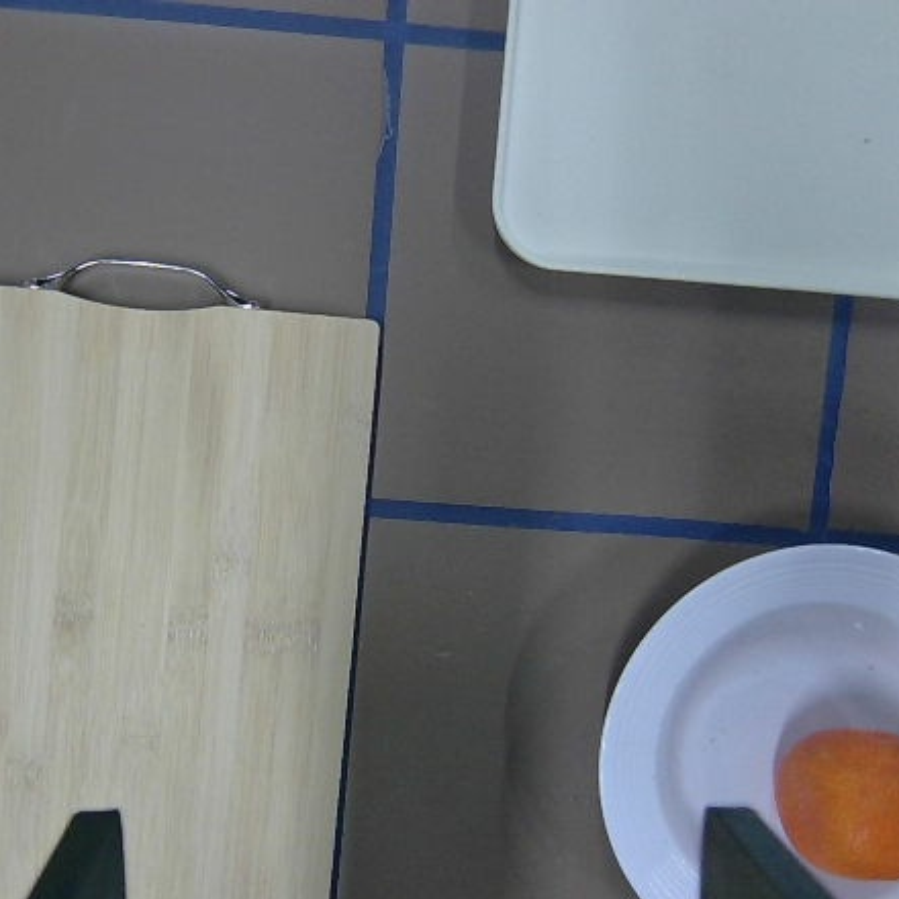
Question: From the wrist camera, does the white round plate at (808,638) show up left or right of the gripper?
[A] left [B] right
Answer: [B] right

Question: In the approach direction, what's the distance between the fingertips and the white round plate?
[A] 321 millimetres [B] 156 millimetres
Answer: [A] 321 millimetres

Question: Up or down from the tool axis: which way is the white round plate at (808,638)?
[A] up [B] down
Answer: [B] down

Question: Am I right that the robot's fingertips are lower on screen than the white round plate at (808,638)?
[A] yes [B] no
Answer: [A] yes

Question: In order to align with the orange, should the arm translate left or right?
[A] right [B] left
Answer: [A] right

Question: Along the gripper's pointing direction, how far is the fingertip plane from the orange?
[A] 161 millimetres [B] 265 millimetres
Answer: [B] 265 millimetres

